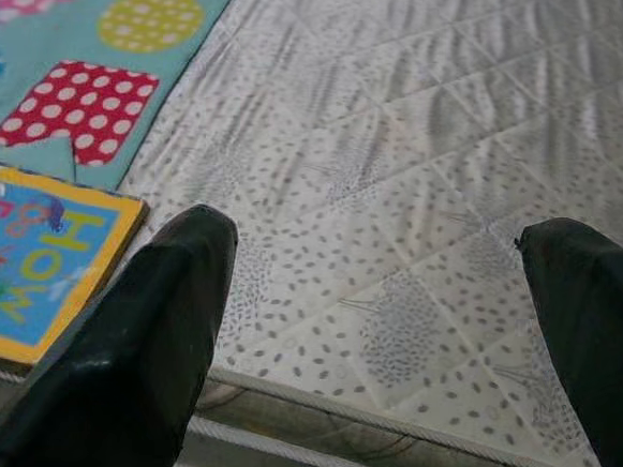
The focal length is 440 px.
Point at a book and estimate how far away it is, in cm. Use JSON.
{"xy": [48, 264], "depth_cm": 38.8}
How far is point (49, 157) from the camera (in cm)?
45.5
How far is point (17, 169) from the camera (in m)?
0.438
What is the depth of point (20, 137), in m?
0.469
